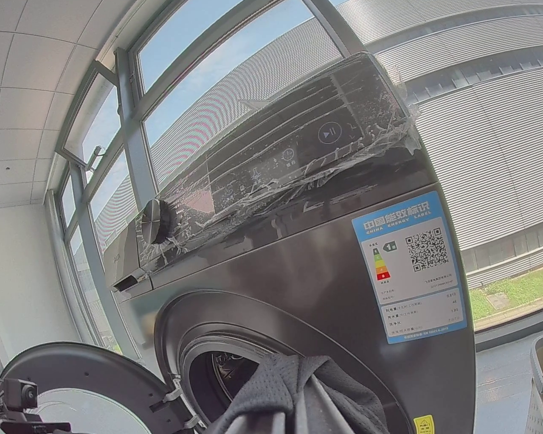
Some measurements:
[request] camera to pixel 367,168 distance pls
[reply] 15.3 centimetres, roughly.
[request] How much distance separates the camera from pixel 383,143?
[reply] Approximately 13.9 centimetres.
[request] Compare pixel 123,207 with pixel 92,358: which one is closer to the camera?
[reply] Pixel 92,358 is nearer.
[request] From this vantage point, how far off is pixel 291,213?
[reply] Roughly 18.5 centimetres from the viewpoint.
